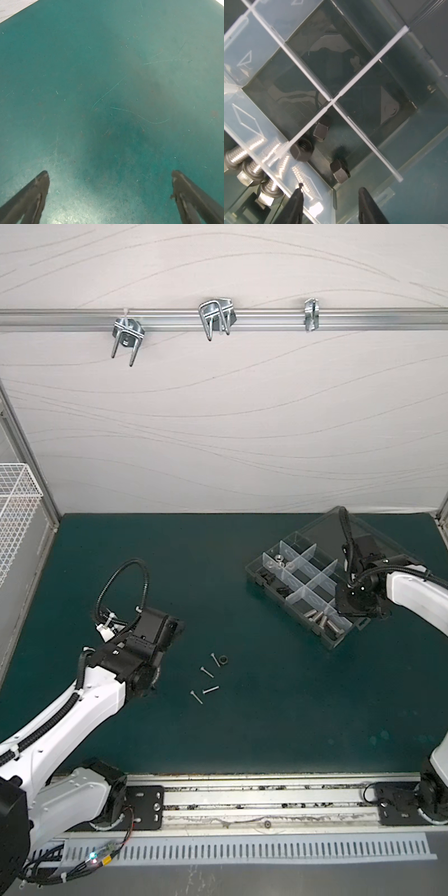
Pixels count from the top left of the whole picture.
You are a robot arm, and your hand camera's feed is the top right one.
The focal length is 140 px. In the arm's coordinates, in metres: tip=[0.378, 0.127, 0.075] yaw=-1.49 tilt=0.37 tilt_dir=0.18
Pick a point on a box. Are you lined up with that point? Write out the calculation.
Box: at (445, 130)
Going straight down, the gripper lands at: (329, 160)
Gap right in the image ≈ 0.095 m
Gap up in the image ≈ 0.039 m
Image right, in the arm's axes = (cos(yaw), sin(yaw)) = (cos(-1.49), sin(-1.49)) = (0.081, -0.997)
Image up, in the arm's axes = (-sin(yaw), cos(yaw)) = (0.997, 0.081)
Move = gap right · image right + gap up · image up = 0.095 · (0.081, -0.997) + 0.039 · (0.997, 0.081) = (0.047, -0.092) m
Goal = tip + move = (0.378, 0.127) + (0.047, -0.092) = (0.425, 0.035) m
Distance to move = √(0.047² + (-0.092)²) = 0.103 m
Lined up (within 0.02 m)? 0.103 ≥ 0.02, so no
